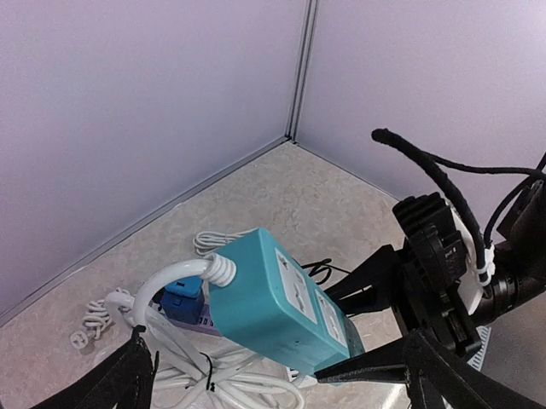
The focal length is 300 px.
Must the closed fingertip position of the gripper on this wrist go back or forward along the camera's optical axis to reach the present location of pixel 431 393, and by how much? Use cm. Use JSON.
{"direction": "back", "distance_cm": 1.8}

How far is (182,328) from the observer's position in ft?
1.726

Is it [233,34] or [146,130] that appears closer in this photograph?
[146,130]

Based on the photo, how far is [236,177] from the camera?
87.0cm

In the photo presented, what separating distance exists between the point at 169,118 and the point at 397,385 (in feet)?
2.418

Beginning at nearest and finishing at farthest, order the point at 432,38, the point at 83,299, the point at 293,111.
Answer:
the point at 83,299, the point at 432,38, the point at 293,111

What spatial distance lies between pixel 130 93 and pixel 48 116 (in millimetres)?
174

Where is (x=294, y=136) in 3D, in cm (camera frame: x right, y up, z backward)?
(7.9, 26.0, -112.5)

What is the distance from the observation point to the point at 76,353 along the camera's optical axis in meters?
0.440

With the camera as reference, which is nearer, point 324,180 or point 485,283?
point 485,283

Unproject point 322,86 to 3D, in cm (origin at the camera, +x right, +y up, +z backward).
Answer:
(16.3, 39.6, -94.5)

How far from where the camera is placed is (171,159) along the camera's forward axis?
2.321ft

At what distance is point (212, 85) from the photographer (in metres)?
0.691

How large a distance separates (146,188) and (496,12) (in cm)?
97.9

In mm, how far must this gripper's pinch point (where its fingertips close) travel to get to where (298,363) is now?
81

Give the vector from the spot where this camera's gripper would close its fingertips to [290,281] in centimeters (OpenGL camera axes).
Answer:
(0.7, 1.4, -4.8)

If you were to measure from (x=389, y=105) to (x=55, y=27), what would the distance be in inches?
33.63

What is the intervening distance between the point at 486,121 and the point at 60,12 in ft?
3.186

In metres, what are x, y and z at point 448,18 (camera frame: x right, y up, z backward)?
(0.450, 0.482, -0.582)

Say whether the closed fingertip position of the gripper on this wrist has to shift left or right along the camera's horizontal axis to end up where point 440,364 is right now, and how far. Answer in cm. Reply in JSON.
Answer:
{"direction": "right", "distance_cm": 4.6}

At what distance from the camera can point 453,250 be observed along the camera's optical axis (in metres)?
0.122

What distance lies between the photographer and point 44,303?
0.493 m

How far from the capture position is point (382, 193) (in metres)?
0.900

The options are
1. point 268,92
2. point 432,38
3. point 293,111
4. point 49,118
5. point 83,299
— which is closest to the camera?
point 49,118

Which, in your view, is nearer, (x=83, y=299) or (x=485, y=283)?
(x=485, y=283)

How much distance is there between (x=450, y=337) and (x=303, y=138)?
101.9 centimetres

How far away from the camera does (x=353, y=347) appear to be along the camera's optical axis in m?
0.180
